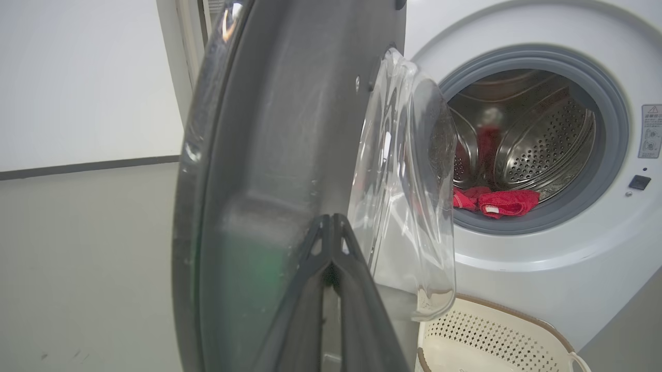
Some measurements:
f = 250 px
Along the camera's depth axis, how much farther is the surface at column 180, row 105 than the surface at column 570, row 349, in mm?
1010 millimetres

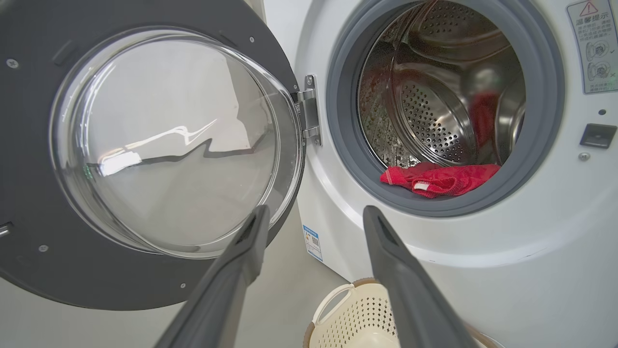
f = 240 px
Along the camera's depth axis, how much farther is the surface at column 392, row 43 than the surface at column 289, row 47, in mm?
208 millimetres

